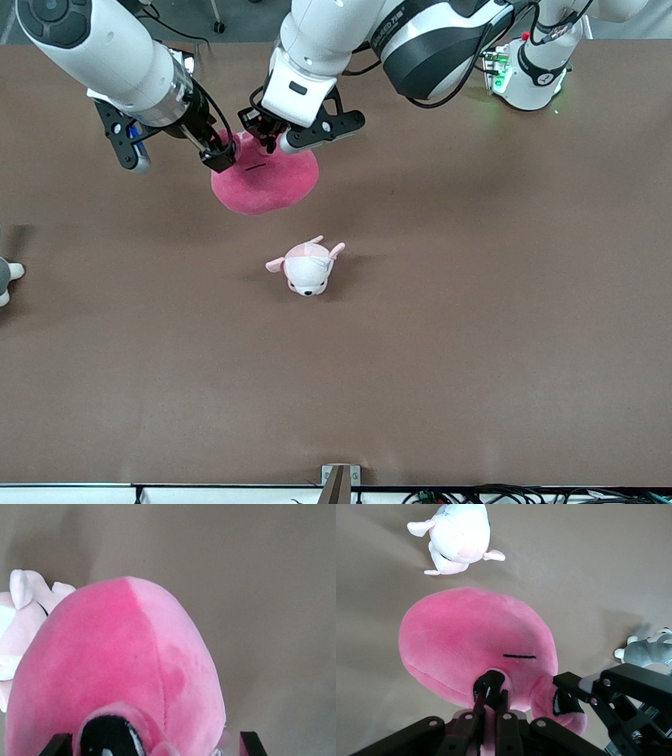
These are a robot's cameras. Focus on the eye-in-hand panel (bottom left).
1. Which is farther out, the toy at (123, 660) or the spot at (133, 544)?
Looks like the spot at (133, 544).
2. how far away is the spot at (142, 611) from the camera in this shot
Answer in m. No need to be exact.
Maybe 0.17 meters.
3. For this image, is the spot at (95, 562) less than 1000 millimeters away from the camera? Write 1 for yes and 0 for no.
1
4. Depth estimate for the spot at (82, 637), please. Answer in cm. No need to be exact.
Somewhere near 17 centimeters.
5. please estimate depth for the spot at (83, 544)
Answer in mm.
Looks like 511 millimeters.
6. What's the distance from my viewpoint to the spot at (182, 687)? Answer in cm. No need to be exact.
It's roughly 16 centimeters from the lens.
